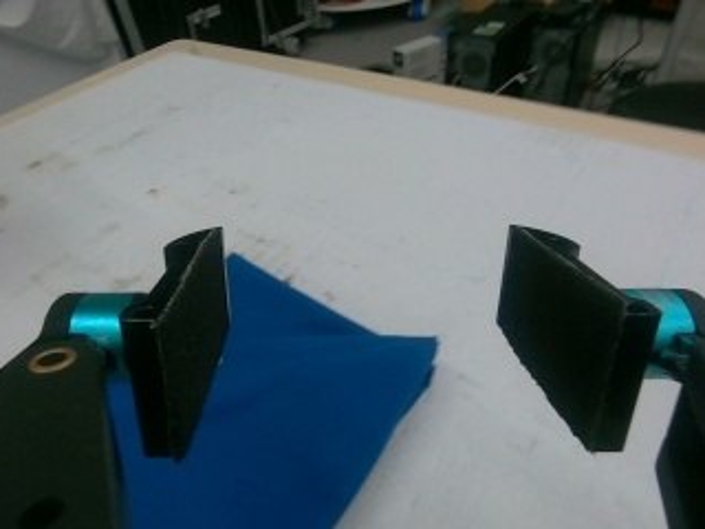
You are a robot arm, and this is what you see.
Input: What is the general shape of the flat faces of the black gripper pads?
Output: The faces of the gripper pads are roughly rectangular.
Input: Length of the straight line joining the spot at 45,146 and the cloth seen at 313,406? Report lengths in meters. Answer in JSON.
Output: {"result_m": 0.456}
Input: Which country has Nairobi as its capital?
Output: Nairobi is the capital of Kenya.
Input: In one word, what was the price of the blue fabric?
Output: Unknown.
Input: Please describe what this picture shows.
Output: The picture shows the two dark jaws of a gripper held open above a white tabletop on which a folded blue cloth lies, with assorted equipment in the background.
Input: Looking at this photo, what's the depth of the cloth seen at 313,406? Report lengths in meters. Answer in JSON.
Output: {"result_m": 0.234}
